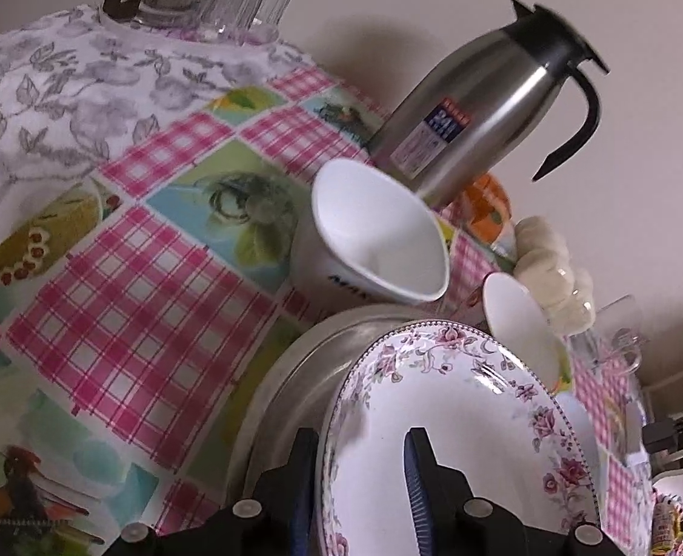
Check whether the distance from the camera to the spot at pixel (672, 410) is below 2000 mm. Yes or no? Yes
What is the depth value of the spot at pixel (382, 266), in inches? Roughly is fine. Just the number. 12
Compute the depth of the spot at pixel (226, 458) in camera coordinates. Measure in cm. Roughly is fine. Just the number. 17
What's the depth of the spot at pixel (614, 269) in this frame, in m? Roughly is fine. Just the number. 0.56
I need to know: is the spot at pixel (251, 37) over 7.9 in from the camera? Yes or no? Yes
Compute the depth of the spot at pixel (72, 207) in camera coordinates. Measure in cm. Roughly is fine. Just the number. 19
